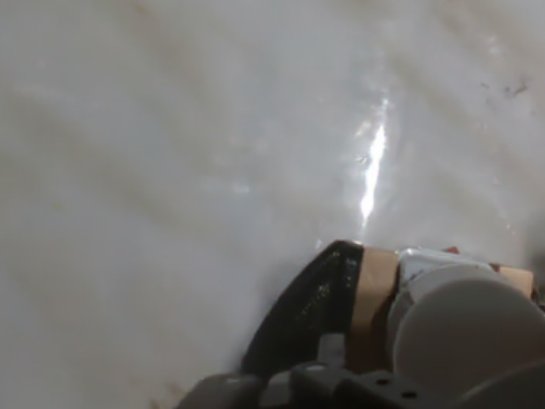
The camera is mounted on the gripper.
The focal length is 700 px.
**Question:** I'm trying to figure out if the light bulb at pixel (470,331) or pixel (30,71) is closer to the camera. Which?
**Answer:** light bulb at pixel (470,331)

**Question:** Could you estimate how far pixel (480,215) is from the camera, in inches?
**Answer:** 12.1

**Question:** Depth of pixel (152,402) from the viewer, in inches?
**Answer:** 12.4

